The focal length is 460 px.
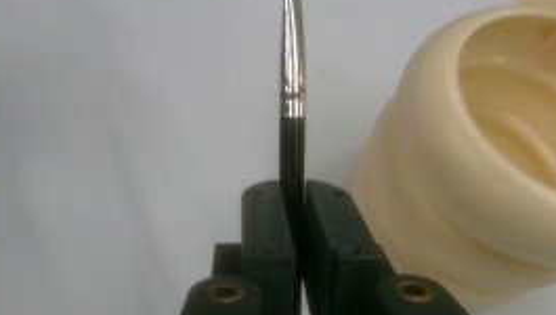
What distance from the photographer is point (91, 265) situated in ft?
0.679

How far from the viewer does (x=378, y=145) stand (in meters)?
0.200

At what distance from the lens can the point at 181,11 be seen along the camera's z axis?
11.51 inches

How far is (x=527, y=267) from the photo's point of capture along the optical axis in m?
0.173

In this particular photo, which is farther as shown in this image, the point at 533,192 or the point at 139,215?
the point at 139,215

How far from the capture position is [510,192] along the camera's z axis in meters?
0.145

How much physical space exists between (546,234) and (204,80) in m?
0.190

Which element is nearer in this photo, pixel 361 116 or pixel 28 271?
pixel 28 271

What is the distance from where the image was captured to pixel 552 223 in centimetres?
14.4

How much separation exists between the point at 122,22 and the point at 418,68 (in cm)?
19.0

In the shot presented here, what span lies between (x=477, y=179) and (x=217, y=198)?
0.420 feet

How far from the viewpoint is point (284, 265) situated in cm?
7.3

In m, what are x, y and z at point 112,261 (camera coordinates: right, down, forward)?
(-0.079, 0.049, 0.210)

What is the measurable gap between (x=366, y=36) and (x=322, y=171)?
0.350 ft

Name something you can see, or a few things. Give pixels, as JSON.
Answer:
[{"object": "holder", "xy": [527, 169]}, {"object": "thin black brush", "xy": [292, 61]}]

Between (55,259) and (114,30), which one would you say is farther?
(114,30)

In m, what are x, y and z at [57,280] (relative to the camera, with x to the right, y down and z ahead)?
(-0.102, 0.057, 0.201)

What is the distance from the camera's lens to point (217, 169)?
0.794ft
